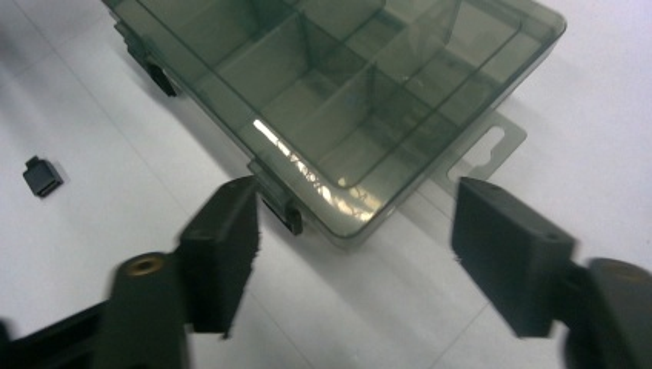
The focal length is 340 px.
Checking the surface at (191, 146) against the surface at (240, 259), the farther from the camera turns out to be the surface at (191, 146).
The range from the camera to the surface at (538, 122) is 17cm.
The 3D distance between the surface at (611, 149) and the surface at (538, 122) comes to 4cm.
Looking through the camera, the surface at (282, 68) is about 18cm away.
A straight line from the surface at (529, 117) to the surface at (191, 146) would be 19cm long.
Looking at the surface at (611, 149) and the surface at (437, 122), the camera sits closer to the surface at (437, 122).
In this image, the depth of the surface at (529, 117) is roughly 18cm.
